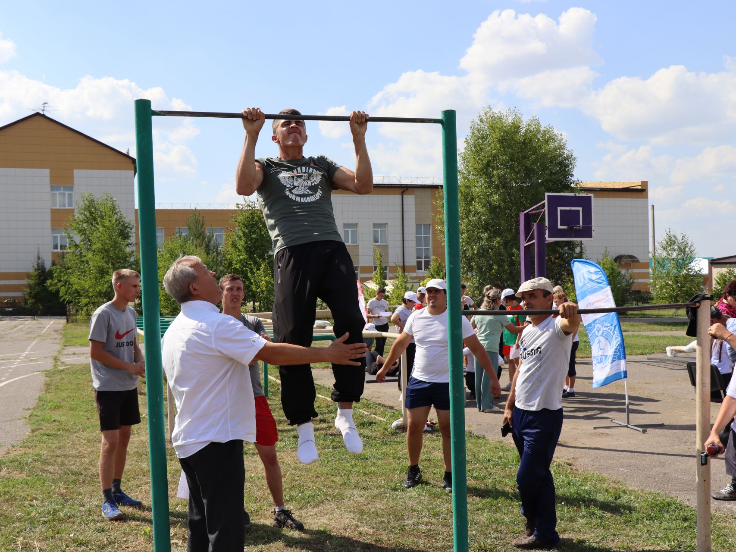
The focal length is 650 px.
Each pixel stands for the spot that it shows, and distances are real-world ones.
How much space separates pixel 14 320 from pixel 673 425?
134 ft

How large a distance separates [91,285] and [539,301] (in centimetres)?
3165

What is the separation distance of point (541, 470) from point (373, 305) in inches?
392

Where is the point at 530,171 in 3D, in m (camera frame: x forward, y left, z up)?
(36.03, -9.05, 5.83)

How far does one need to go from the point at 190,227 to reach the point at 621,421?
40.6 meters

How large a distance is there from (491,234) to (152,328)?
33.7 meters

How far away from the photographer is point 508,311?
336 centimetres

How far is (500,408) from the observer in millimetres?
10090

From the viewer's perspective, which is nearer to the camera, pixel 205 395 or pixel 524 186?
pixel 205 395

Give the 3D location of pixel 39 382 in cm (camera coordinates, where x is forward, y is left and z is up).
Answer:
(1410, 708, -229)

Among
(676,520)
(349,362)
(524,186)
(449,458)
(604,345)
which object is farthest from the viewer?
(524,186)

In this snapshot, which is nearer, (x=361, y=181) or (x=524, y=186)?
(x=361, y=181)

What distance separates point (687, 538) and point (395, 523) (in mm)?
2154

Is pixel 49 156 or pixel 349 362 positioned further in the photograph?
pixel 49 156

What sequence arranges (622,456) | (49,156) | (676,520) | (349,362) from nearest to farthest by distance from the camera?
(349,362), (676,520), (622,456), (49,156)

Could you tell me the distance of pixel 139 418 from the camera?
5.51 m

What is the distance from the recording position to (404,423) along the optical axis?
8.65 m

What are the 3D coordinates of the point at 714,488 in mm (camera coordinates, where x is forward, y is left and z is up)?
(5902, -3180, -1954)

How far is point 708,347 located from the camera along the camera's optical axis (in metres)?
3.64

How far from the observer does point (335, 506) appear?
18.3 feet

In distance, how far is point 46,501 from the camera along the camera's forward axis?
5711 mm

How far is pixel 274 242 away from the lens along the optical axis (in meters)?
3.84

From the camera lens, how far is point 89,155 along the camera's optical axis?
46.3 m
